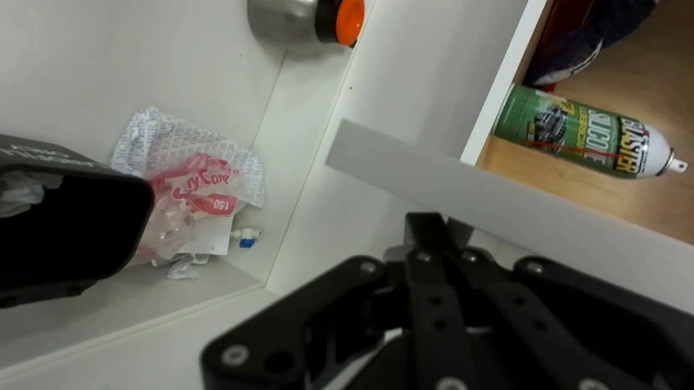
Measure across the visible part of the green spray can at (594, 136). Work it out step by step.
Physical span ~ 6.5 cm
Endpoints: (584, 166), (603, 110)
Apparent span = sqrt((603 - 584)**2 + (166 - 110)**2) = 59 px
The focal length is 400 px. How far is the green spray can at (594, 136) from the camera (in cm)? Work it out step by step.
Distance from the camera = focal length * physical span / apparent span = 400 * 6.5 / 59 = 44.1 cm
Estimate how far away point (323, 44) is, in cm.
74.0
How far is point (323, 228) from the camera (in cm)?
85.0
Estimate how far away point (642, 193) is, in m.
0.713
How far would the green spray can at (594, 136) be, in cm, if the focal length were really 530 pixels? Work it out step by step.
Distance from the camera = focal length * physical span / apparent span = 530 * 6.5 / 59 = 58.4 cm
